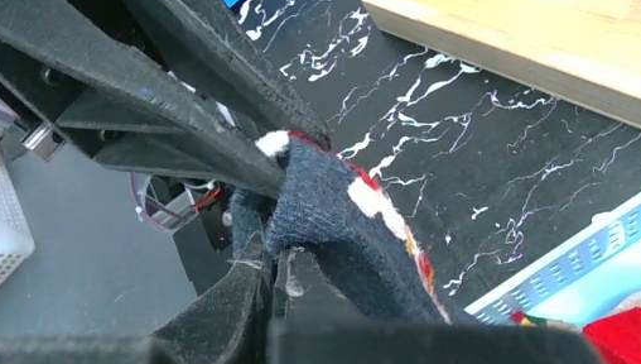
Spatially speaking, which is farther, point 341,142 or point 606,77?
point 341,142

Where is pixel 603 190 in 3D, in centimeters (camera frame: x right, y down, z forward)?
(22.3, 0.6, 43.4)

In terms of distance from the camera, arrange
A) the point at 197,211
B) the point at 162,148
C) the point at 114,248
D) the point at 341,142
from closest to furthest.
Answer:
the point at 162,148, the point at 341,142, the point at 197,211, the point at 114,248

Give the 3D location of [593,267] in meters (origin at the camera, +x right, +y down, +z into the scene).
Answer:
(0.202, 0.063, 0.409)

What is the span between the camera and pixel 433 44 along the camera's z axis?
1.741 feet

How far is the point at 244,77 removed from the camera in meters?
0.154

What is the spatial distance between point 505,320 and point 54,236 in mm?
574

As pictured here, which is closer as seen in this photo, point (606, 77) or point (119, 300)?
point (606, 77)

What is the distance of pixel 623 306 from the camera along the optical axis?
14.91 inches

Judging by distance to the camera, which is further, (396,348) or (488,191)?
(488,191)

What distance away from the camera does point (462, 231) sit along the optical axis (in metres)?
0.473

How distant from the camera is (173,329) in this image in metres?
0.081

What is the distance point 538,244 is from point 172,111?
374 mm

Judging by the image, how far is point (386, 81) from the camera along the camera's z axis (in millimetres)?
558

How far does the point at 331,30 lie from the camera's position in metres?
0.611

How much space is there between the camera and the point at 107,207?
68.4cm

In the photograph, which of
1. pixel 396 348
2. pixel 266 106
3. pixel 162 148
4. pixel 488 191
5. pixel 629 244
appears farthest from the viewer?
pixel 488 191

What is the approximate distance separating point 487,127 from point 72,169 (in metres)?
0.549

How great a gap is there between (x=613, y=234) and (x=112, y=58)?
348 millimetres

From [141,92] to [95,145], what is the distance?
5.3 cm

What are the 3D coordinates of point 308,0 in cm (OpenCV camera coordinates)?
(-1.5, -21.3, 64.2)

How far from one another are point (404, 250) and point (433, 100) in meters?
0.379

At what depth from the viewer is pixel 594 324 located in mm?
368
